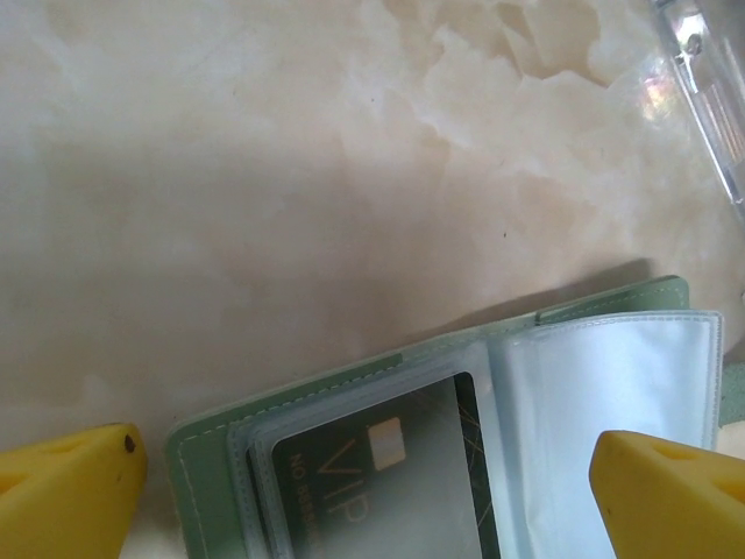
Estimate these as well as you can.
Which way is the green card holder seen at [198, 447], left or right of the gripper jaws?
Left
